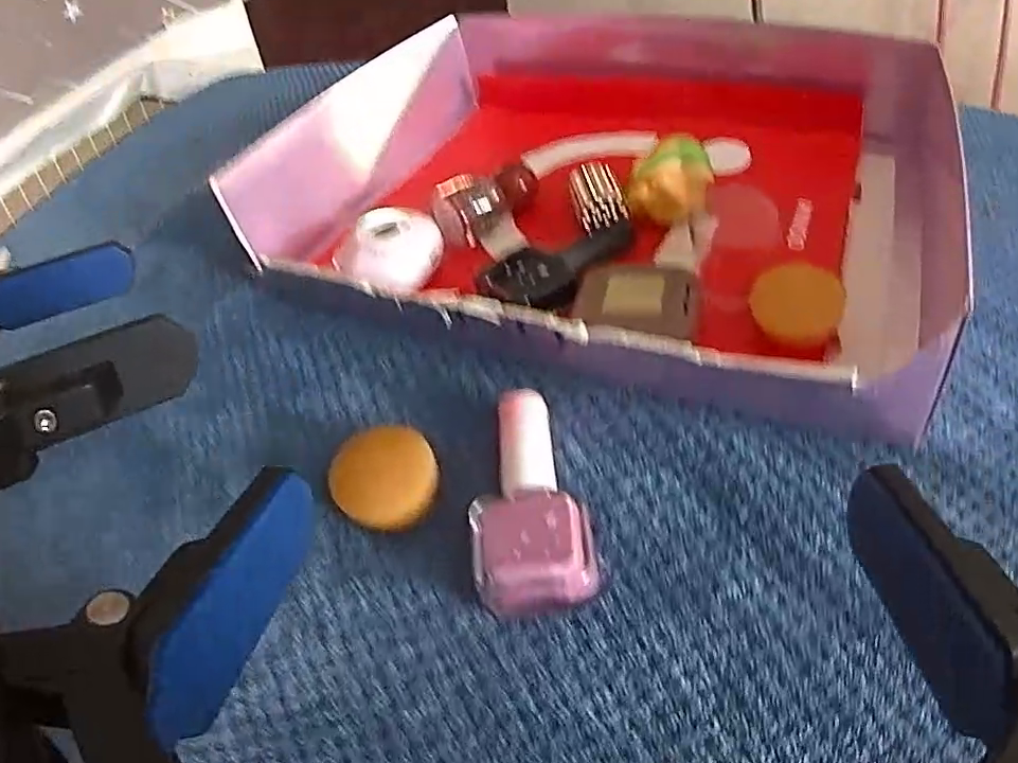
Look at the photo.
Which direction, right or left, would a camera pan that heads toward the blue cloth at [789, 716]?
Right
Relative to the yellow-green toy, does the orange disc belong to the foreground or the background of the shot?
The foreground
If the yellow-green toy were packed so it is in the same image column as the orange disc, would that mean pushing it right?
No
